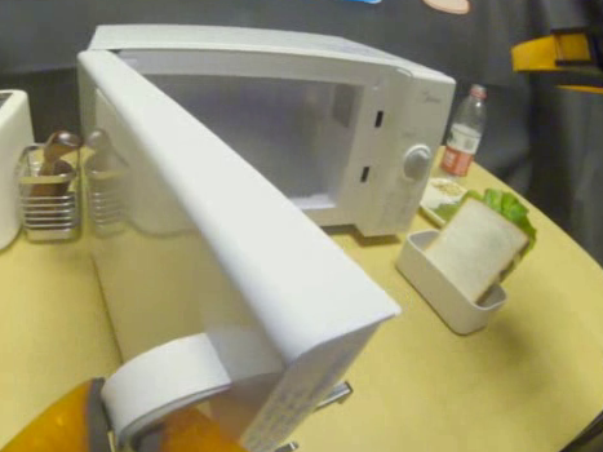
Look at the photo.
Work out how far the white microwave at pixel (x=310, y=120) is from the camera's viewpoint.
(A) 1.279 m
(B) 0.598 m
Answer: B
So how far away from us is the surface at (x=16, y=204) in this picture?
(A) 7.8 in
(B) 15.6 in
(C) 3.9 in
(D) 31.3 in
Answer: B
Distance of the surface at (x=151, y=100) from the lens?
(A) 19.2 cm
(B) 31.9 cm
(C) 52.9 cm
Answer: A
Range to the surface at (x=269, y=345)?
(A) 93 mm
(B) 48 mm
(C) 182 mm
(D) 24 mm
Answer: A
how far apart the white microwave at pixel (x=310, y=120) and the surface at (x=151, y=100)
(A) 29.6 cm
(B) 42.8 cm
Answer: B
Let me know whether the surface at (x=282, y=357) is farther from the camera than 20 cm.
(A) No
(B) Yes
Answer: A
